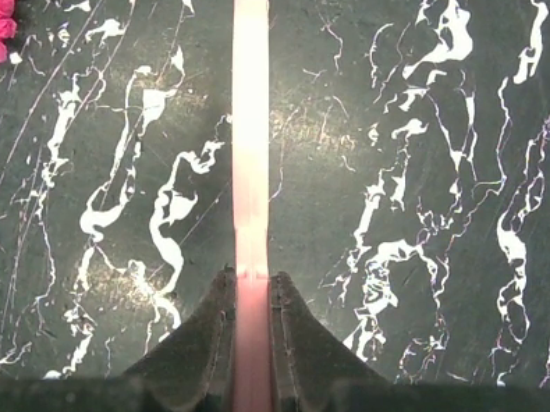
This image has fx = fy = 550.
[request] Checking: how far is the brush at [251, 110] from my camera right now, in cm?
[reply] Somewhere near 14.1cm.
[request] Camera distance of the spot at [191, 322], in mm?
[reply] About 104mm from the camera.
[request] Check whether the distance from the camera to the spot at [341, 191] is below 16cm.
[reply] no
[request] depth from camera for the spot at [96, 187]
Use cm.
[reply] It's about 31.6cm away.
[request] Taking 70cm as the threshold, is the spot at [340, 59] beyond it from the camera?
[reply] no
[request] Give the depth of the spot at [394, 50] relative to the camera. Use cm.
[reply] Somewhere near 33.6cm.
